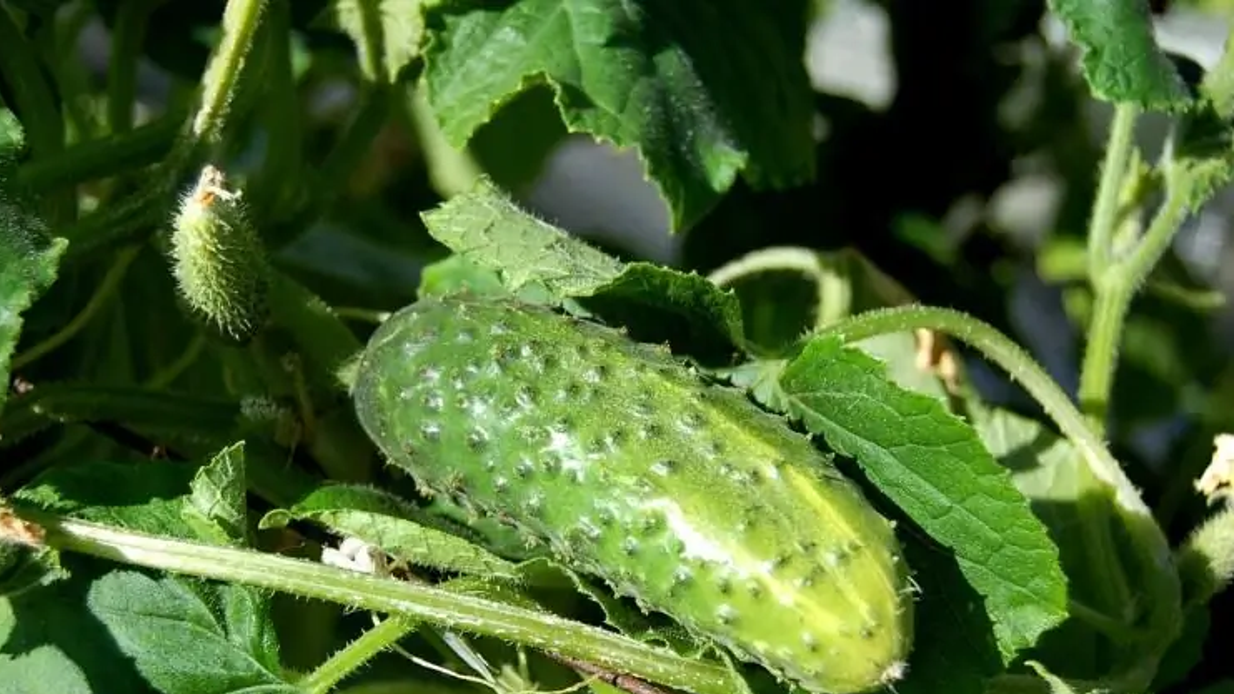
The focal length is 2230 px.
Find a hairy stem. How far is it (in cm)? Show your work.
Position in the image: (393, 599)
Endpoints: (29, 515), (733, 679)
Size in the image = √((733 − 29)² + (679 − 515)²) = 723 px
Actual size ≈ 12.0 cm
Distance = focal length × actual size ÷ size in the image = 2230 × 12.0 ÷ 723 = 37.0 cm
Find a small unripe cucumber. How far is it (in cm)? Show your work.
Position in the image: (643, 483)
Endpoints: (378, 333), (908, 633)
Size in the image = √((908 − 378)² + (633 − 333)²) = 609 px
Actual size ≈ 9.9 cm
Distance = focal length × actual size ÷ size in the image = 2230 × 9.9 ÷ 609 = 36.3 cm
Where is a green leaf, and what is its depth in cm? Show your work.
Position in the image: (935, 485)
Endpoints: (808, 345), (1061, 618)
Size in the image = √((1061 − 808)² + (618 − 345)²) = 372 px
Actual size ≈ 6.3 cm
Distance = focal length × actual size ÷ size in the image = 2230 × 6.3 ÷ 372 = 37.8 cm
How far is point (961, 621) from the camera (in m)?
0.377
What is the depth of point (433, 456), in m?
0.383
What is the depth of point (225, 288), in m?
0.394
